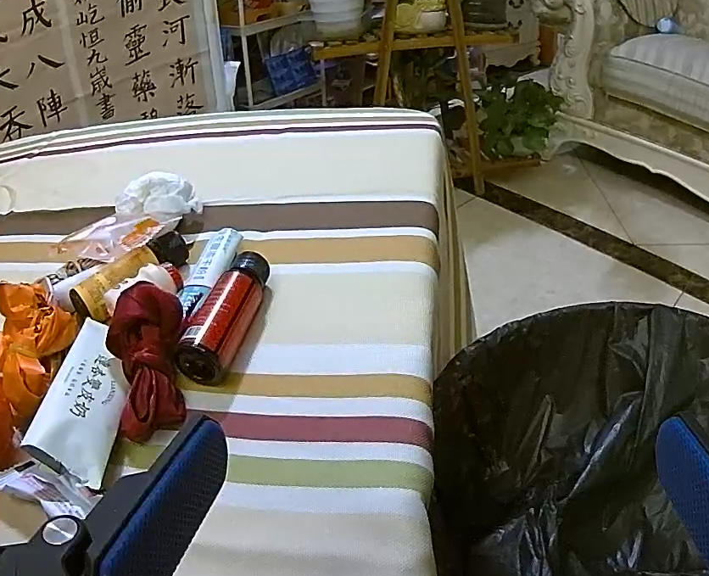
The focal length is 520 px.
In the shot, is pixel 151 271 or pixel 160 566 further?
pixel 151 271

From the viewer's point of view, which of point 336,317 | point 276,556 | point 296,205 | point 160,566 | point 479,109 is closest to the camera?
point 160,566

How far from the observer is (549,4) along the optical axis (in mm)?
1366

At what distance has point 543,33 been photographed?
7.940 feet

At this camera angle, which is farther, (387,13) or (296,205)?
(387,13)

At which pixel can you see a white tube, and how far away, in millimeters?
(75, 405), 179 millimeters

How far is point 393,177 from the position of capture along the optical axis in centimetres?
33.8

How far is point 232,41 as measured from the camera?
128.5cm

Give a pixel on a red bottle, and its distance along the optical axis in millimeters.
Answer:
(220, 315), 219 millimeters

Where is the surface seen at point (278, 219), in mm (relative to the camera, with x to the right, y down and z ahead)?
(-46, -41, 311)

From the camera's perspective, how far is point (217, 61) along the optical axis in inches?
43.50

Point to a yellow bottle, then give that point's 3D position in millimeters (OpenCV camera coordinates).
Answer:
(114, 278), at (-123, -4, 247)

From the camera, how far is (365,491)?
0.167 metres

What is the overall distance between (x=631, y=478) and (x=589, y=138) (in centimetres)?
143.6

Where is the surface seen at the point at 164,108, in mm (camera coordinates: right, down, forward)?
(-441, -396, 1084)

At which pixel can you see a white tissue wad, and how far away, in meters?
(160, 193), 0.293 meters

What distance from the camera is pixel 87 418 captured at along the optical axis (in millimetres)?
178

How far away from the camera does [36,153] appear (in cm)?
47.1

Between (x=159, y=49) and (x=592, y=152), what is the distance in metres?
1.401

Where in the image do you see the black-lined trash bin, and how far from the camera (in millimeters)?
(620, 405), 312 millimeters

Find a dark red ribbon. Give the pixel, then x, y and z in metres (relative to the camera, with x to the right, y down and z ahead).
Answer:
(149,349), at (-0.085, 0.025, 0.203)

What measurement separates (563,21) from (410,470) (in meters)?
1.613

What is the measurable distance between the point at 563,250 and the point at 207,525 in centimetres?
125.7
